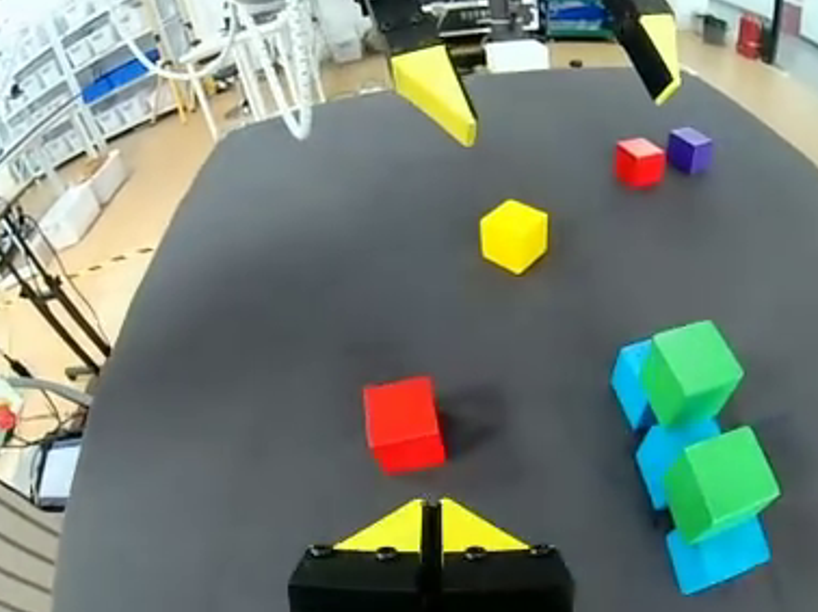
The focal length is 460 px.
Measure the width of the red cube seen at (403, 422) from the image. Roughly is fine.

I'd put it at 3 centimetres.

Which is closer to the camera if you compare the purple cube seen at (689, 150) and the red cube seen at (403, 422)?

The red cube is in front.

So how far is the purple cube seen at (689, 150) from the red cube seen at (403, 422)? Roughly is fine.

Around 33 centimetres, point to point.

